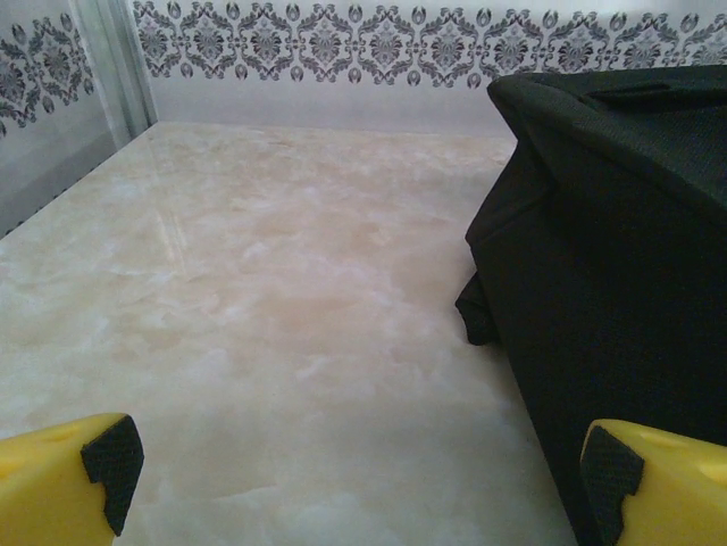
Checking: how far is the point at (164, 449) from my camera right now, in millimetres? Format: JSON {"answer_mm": 177}
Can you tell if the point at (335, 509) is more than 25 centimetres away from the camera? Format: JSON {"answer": false}
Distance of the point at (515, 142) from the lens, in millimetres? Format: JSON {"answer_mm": 428}
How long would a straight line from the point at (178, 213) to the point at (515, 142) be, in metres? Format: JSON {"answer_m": 0.311}
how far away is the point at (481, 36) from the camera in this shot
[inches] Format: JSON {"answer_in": 16.4}
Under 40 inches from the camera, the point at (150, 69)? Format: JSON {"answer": true}
